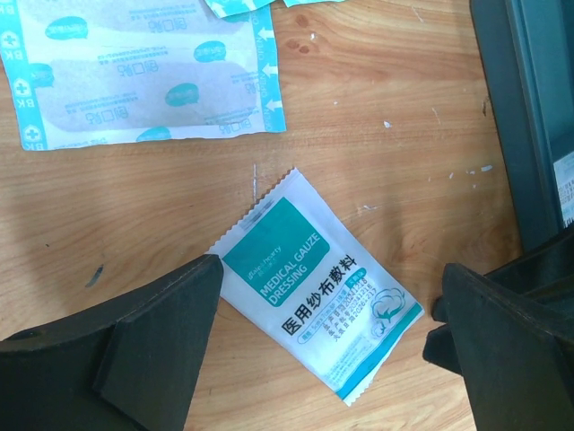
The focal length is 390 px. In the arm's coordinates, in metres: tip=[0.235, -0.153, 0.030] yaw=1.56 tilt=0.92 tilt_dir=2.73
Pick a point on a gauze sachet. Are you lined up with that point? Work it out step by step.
Gauze sachet: at (307, 285)
Spot straight below the gripper: (307, 259)
Gap right in the picture ≈ 0.000 m
Gap up in the picture ≈ -0.011 m
Picture right, in the arm's axes = (cos(yaw), sin(yaw)) = (cos(1.56), sin(1.56)) = (0.011, 1.000)
Picture up, in the arm's axes = (-sin(yaw), cos(yaw)) = (-1.000, 0.011)
Move = gap right · picture right + gap up · picture up = 0.000 · (0.011, 1.000) + (-0.011) · (-1.000, 0.011) = (0.011, 0.000) m
Target = tip + move = (0.235, -0.153) + (0.011, 0.000) = (0.246, -0.153) m
Distance to move = √(0.011² + 0.000²) = 0.011 m
Lined up (within 0.02 m)? 0.011 < 0.02, so yes
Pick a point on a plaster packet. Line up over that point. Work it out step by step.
Plaster packet: at (133, 71)
Spot straight below the gripper: (307, 259)
Gap right in the picture ≈ -0.068 m
Gap up in the picture ≈ 0.069 m
Picture right, in the arm's axes = (cos(yaw), sin(yaw)) = (cos(1.56), sin(1.56)) = (0.011, 1.000)
Picture up, in the arm's axes = (-sin(yaw), cos(yaw)) = (-1.000, 0.011)
Move = gap right · picture right + gap up · picture up = -0.068 · (0.011, 1.000) + 0.069 · (-1.000, 0.011) = (-0.070, -0.067) m
Target = tip + move = (0.235, -0.153) + (-0.070, -0.067) = (0.165, -0.220) m
Distance to move = √((-0.070)² + (-0.067)²) = 0.097 m
Lined up to begin with (within 0.02 m)? 0.097 ≥ 0.02, so no
